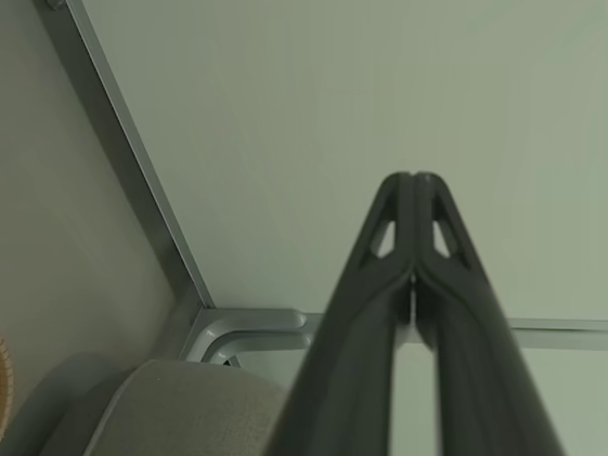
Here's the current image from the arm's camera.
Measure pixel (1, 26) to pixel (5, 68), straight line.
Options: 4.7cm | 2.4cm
4.7cm

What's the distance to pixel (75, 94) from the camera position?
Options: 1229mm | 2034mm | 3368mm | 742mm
742mm

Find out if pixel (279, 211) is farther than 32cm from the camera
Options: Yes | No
Yes

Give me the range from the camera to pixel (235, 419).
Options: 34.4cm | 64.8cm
64.8cm

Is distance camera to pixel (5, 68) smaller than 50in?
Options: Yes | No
Yes

